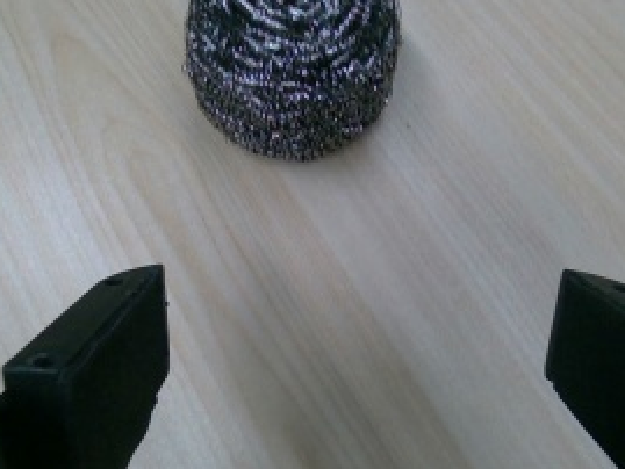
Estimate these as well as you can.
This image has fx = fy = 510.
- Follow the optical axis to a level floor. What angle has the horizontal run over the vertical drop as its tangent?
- 13 degrees
